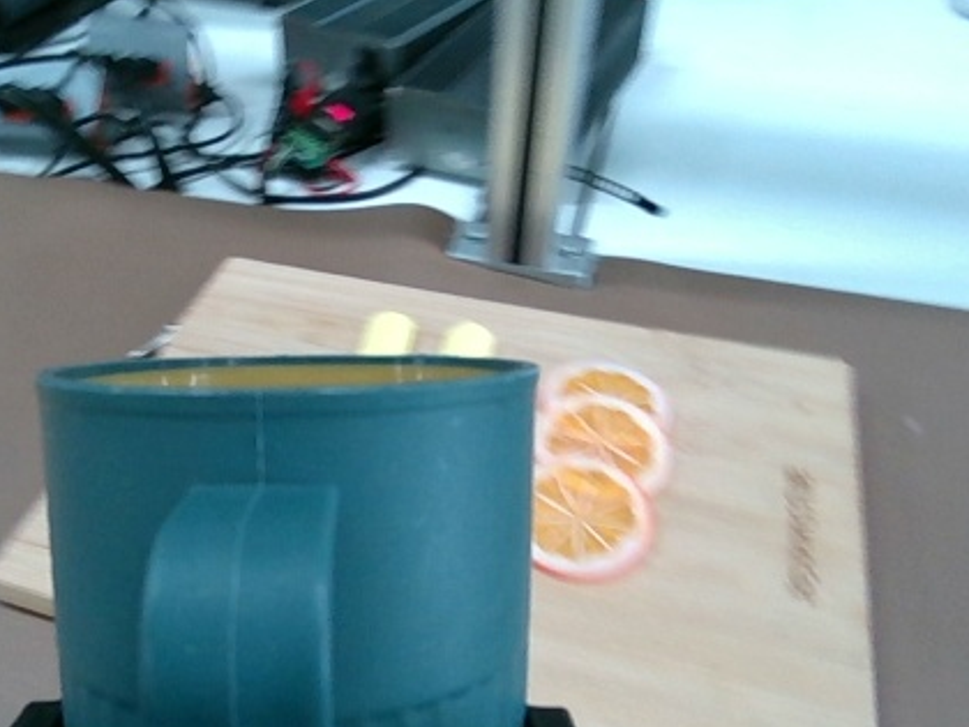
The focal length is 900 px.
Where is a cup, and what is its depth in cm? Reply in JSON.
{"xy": [291, 536], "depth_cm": 9.7}
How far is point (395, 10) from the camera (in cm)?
69.6
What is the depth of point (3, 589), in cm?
35.6
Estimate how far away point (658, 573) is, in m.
0.342
